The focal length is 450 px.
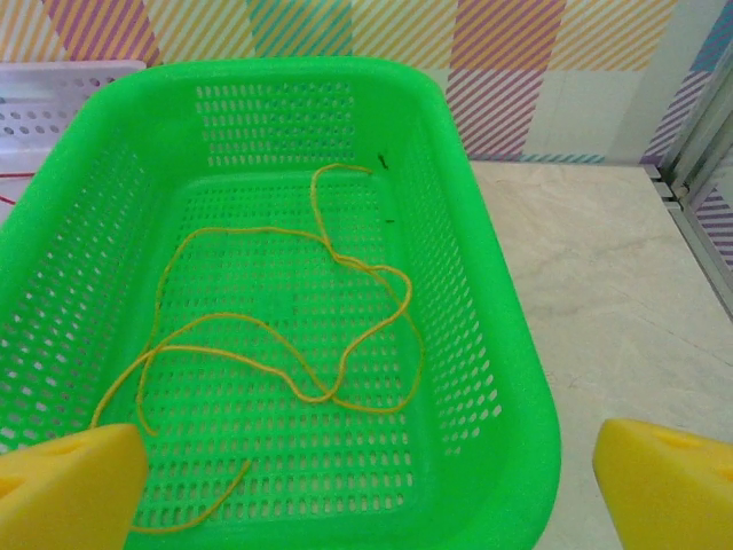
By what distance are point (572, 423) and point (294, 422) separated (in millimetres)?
167

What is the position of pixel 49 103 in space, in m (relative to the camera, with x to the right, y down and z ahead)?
(-0.298, -0.165, 0.426)

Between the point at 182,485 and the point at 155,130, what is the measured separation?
0.276m

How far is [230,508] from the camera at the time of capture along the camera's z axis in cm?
24.0

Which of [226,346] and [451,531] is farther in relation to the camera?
[226,346]

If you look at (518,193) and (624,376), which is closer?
(624,376)

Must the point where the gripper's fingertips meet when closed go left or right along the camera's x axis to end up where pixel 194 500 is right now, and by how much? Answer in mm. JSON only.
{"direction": "left", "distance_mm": 91}

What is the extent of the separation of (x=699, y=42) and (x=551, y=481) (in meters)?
0.419

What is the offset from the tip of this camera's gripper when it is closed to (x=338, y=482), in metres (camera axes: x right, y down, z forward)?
(-0.014, 0.079, 0.155)

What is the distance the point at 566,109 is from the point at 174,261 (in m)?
0.385

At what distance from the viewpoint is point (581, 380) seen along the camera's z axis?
289 mm

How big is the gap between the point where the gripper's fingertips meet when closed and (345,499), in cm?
16.9

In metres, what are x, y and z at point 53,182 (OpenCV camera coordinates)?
(-0.186, -0.057, 0.269)

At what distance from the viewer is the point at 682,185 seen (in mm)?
452

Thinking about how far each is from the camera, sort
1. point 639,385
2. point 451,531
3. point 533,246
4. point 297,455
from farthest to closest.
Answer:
point 533,246 > point 639,385 > point 297,455 > point 451,531

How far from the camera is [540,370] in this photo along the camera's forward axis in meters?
0.188

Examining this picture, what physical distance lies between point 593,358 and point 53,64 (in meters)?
0.513

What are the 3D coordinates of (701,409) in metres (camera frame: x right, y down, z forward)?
(0.211, 0.082, 0.276)

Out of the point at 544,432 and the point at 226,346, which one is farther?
the point at 226,346

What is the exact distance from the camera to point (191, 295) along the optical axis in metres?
0.330

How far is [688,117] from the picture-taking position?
43.1 centimetres

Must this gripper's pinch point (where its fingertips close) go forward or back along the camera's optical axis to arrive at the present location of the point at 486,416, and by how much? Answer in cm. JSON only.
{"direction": "forward", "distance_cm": 11.2}

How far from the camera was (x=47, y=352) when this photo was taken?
0.240 metres

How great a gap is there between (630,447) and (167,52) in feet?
1.506

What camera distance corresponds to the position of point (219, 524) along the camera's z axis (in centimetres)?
23.2

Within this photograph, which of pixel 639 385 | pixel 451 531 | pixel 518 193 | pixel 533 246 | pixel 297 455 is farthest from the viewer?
pixel 518 193

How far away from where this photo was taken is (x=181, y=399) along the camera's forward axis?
27.7cm
